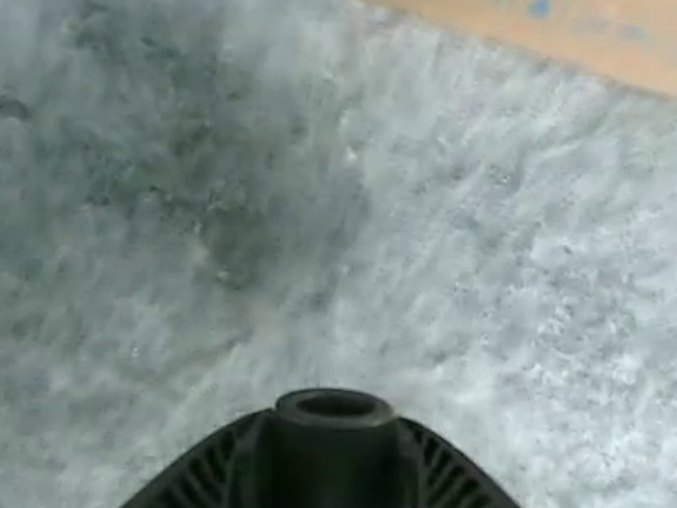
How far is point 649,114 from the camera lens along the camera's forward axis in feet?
0.652

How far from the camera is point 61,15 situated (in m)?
0.198

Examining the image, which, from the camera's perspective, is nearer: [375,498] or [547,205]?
[375,498]

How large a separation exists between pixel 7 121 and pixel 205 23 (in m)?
0.056

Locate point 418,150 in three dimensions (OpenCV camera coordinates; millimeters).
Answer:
(21, -27, 195)

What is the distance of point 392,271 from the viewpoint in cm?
19.0

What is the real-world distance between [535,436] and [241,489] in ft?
0.324

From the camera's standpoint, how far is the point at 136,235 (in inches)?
7.52

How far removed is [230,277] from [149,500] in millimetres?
94

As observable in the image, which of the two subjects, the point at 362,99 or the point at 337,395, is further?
the point at 362,99

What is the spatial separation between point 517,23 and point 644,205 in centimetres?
5.8

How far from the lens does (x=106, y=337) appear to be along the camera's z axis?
0.617 ft

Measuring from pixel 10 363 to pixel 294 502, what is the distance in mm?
104

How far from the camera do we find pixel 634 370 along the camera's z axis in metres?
0.189

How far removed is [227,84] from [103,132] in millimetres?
34

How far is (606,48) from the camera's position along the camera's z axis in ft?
0.613

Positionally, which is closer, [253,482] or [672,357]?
[253,482]

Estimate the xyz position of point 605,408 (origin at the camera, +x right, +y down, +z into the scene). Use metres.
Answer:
(0.069, 0.040, 0.187)

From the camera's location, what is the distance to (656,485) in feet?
0.608

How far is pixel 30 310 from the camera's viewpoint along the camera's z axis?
7.43 inches

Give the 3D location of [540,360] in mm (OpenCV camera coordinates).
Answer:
(52, 27, 188)
